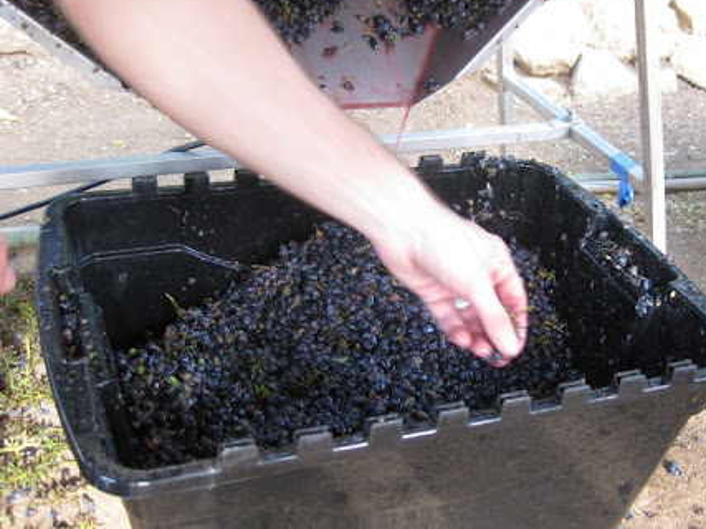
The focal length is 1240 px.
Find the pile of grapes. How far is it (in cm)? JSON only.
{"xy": [318, 354], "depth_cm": 159.8}
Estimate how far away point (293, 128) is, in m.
1.192
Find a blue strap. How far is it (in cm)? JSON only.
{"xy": [622, 172], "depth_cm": 187.3}
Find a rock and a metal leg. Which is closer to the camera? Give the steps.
Rock: at (622, 20), depth ≈ 311.8 cm
Metal leg: at (503, 88), depth ≈ 222.4 cm
Compare the depths: 222.4 < 311.8
Closer to the camera: metal leg
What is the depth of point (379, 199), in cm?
122.7
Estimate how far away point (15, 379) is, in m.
1.836
